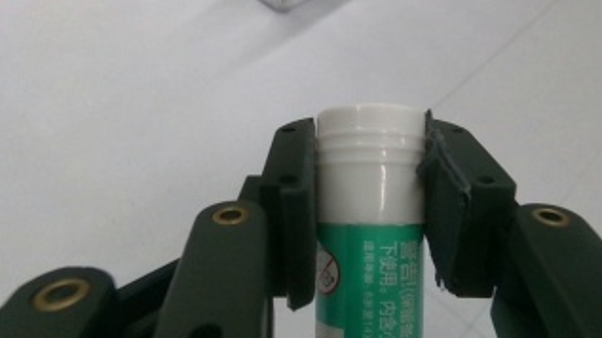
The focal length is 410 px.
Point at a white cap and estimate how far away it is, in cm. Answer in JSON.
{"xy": [369, 131], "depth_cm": 9.4}
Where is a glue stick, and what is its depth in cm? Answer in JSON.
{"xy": [369, 327], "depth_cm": 8.7}
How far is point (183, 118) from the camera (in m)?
0.247
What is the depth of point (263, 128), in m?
0.245
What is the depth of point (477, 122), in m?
0.254
